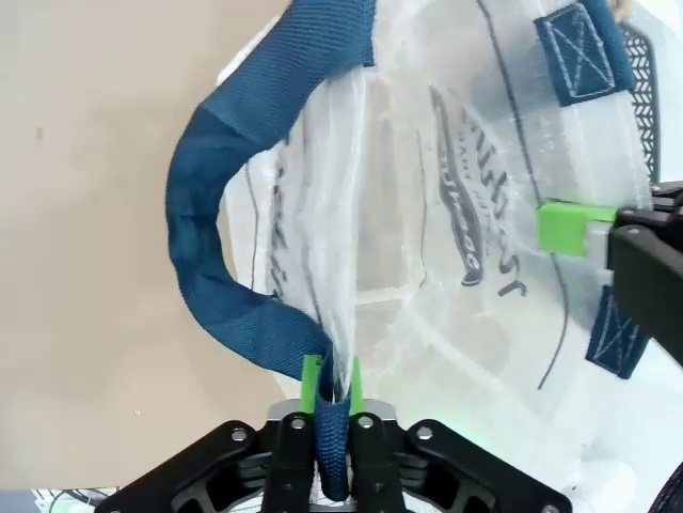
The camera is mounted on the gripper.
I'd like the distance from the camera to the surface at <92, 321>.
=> Its depth is about 32.5 centimeters.
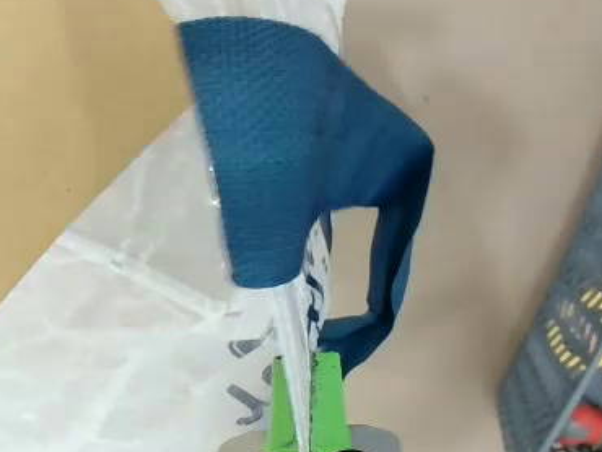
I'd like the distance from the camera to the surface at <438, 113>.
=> Its depth is about 39.0 centimeters.
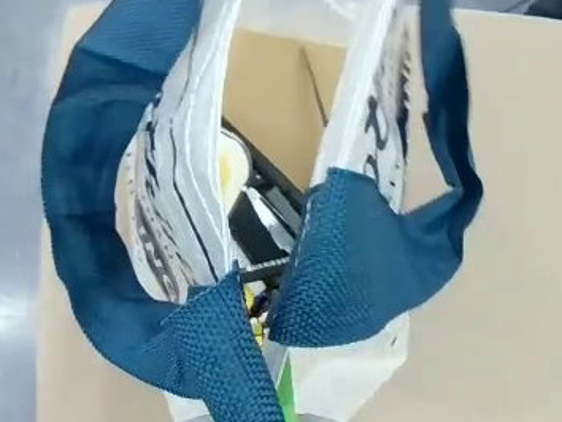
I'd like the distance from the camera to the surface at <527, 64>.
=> Its depth is about 53.0 centimeters.
